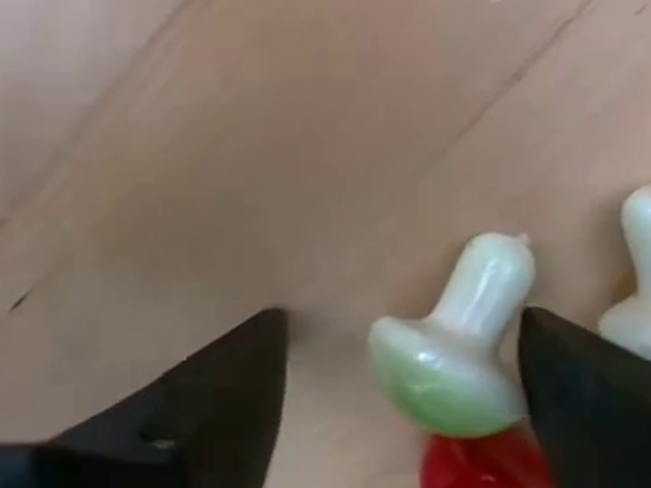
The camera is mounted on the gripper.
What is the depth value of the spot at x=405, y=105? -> 9.5 centimeters.
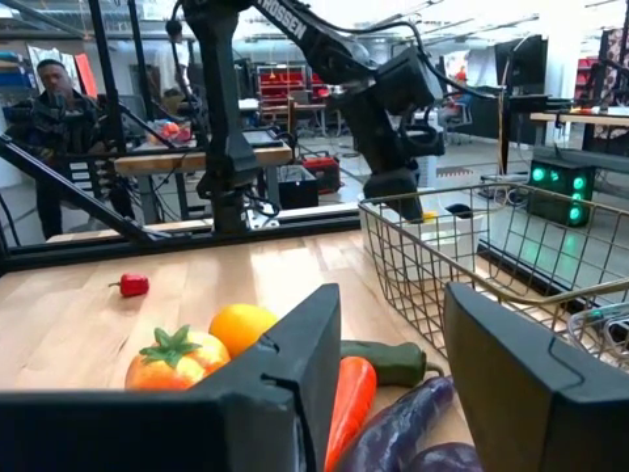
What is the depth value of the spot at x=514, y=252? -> 66.6 centimeters.
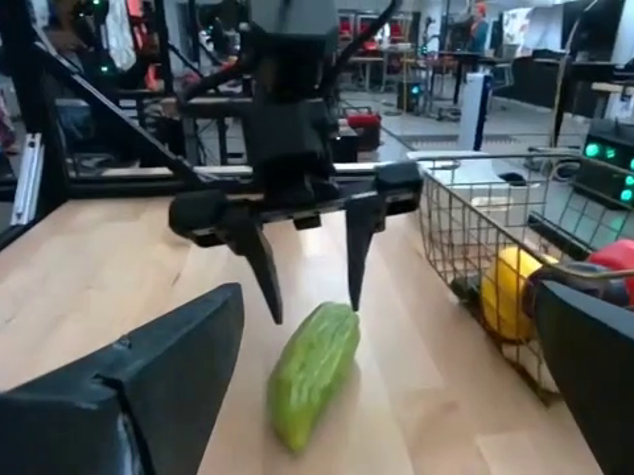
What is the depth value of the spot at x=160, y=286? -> 44.7 centimeters.
